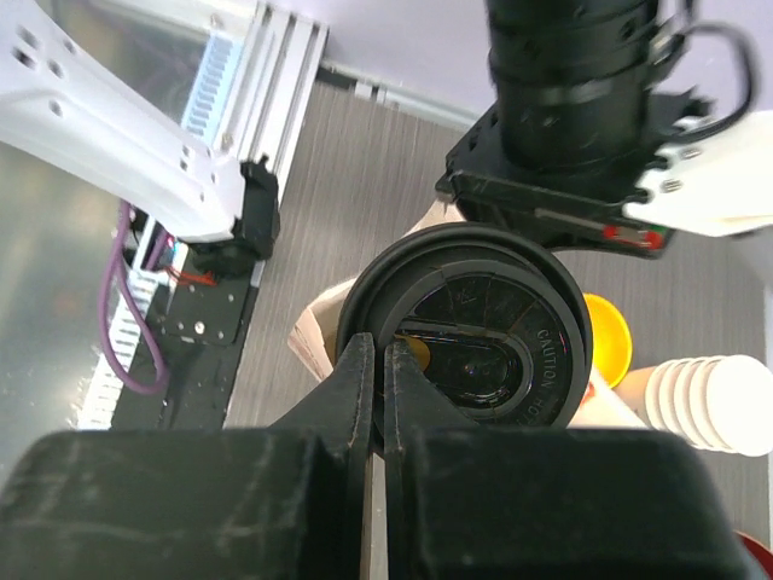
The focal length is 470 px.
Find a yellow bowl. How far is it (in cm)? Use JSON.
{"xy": [612, 344], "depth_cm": 55.5}
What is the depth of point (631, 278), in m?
0.634
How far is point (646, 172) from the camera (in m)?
0.175
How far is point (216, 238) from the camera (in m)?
0.369
